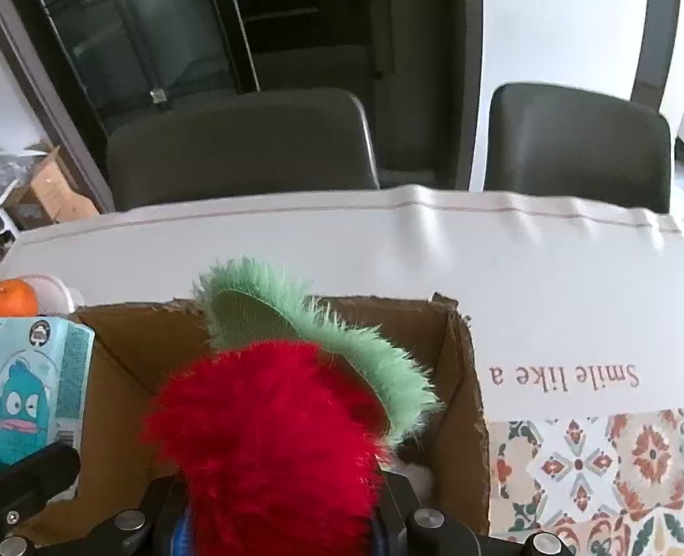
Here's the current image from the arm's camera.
sensor-to-spot at 382,93 distance: 1.445 meters.
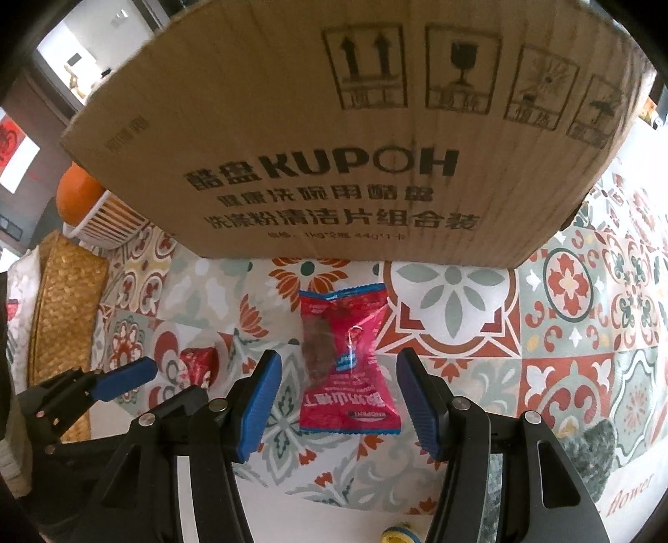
sensor-to-spot at 457,410 distance: 0.071 meters.
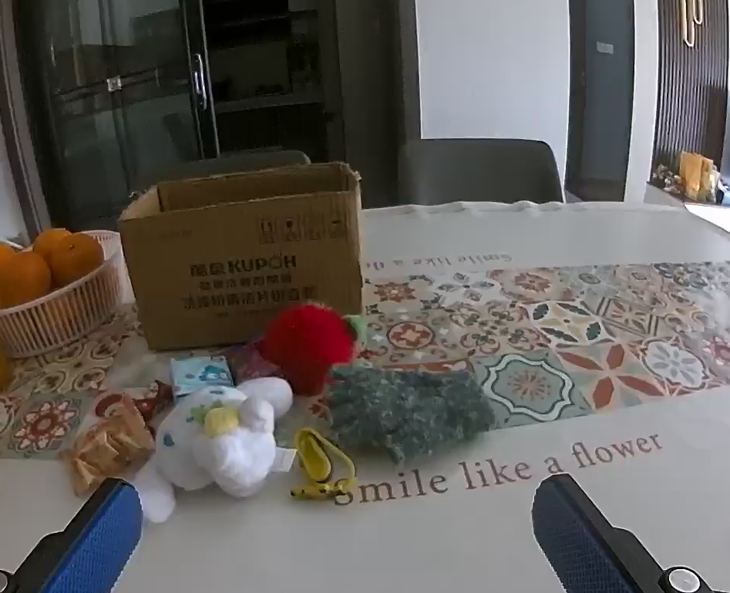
sensor-to-spot at 52,294 distance: 0.456 meters.
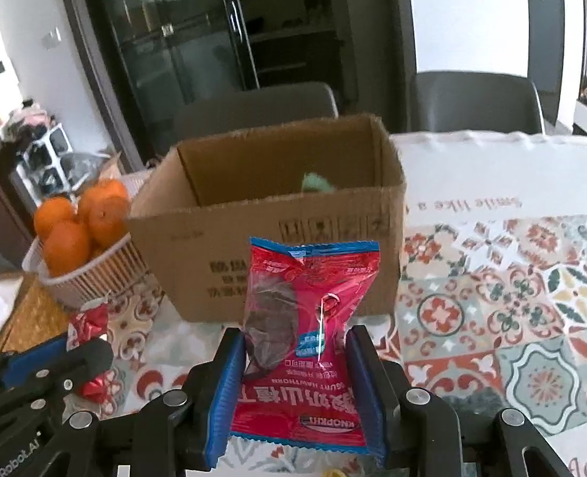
sensor-to-spot at 333,317 distance: 0.102 meters.
